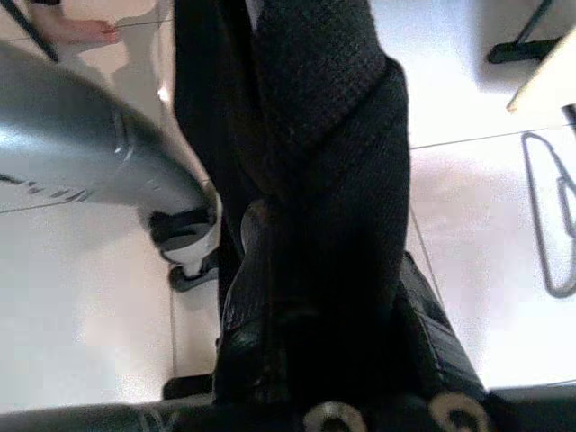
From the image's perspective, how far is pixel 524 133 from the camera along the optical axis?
0.89 meters

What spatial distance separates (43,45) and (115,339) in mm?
779

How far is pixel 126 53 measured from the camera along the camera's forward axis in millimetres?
989

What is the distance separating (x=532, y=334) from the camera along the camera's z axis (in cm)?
69.9

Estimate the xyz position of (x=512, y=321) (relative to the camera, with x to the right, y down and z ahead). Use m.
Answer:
(0.447, 0.220, 0.712)

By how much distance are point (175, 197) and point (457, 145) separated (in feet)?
2.46

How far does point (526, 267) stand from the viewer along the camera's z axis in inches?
29.57

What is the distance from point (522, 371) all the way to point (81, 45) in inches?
52.07

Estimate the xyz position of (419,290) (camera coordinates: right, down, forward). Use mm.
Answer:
(24, 14, 66)

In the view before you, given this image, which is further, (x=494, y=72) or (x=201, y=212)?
(x=494, y=72)

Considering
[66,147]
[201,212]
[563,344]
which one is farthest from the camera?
[563,344]

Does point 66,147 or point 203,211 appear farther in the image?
point 203,211

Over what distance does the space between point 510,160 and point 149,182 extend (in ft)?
2.78

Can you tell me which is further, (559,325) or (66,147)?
(559,325)

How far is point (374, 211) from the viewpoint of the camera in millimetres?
56

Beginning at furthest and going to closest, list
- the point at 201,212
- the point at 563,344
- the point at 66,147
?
the point at 563,344, the point at 201,212, the point at 66,147

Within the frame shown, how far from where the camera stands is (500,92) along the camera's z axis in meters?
0.94

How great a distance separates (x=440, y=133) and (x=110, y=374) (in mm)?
918

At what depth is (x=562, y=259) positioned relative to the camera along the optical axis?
751 mm

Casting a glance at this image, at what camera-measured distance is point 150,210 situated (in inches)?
16.20

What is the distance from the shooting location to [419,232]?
0.81 metres

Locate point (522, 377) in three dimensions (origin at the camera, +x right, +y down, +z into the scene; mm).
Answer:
(441, 313, 672)
